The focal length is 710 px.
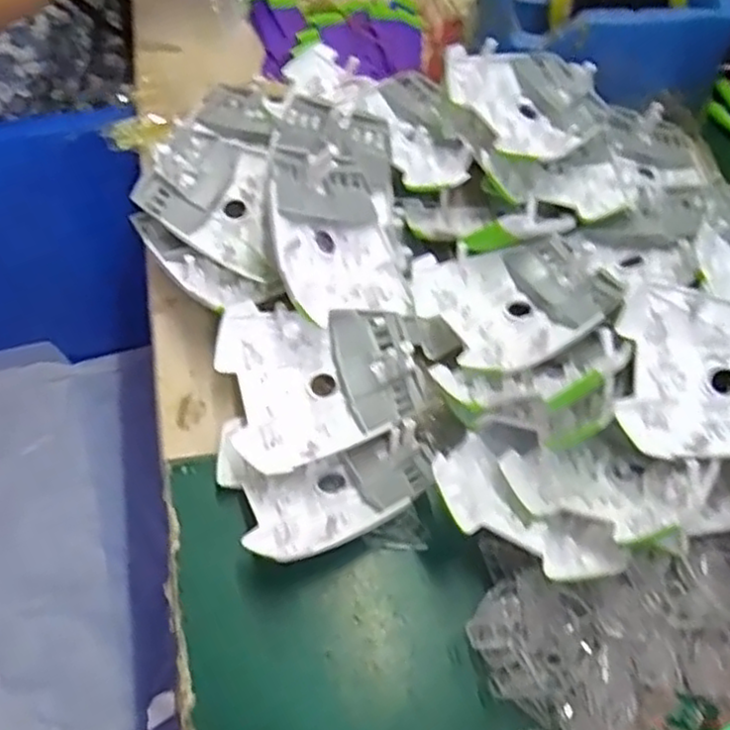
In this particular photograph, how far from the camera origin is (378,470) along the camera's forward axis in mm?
401

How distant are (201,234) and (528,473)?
9.78 inches

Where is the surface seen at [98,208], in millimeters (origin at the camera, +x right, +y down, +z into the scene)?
(-241, -142, 654)

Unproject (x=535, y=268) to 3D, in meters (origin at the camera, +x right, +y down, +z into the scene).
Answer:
(0.108, -0.061, 0.441)

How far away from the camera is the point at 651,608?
354 millimetres

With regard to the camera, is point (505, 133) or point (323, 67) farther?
point (323, 67)

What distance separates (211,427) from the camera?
1.390 ft

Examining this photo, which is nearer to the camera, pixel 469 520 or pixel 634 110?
pixel 469 520

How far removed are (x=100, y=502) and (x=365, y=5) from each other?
55.5cm

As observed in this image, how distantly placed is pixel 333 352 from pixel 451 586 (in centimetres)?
15.1

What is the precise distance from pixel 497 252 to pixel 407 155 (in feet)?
0.331

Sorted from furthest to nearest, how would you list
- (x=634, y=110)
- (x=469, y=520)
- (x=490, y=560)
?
(x=634, y=110), (x=490, y=560), (x=469, y=520)

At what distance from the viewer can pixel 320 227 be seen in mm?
433

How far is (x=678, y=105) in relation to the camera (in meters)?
0.549

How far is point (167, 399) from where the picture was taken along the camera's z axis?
0.428m

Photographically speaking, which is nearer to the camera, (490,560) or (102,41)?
(490,560)

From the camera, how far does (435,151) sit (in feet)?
1.640

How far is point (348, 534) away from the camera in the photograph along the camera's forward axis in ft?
1.177

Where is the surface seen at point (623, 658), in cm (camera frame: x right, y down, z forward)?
(13.0, 14.7, 34.8)

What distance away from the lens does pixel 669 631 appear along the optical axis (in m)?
0.351

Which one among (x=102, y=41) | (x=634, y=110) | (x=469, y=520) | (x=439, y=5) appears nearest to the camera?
(x=469, y=520)

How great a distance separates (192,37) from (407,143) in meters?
0.209

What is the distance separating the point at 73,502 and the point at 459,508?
543 millimetres
